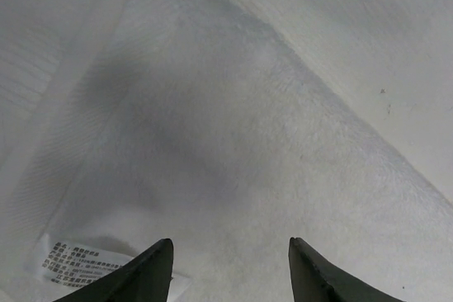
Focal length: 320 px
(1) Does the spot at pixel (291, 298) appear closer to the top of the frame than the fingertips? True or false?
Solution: False.
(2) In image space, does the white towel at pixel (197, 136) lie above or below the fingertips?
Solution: Above.
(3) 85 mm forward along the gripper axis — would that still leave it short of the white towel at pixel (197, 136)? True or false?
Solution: False.
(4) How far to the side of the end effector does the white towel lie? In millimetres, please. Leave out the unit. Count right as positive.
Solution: -18
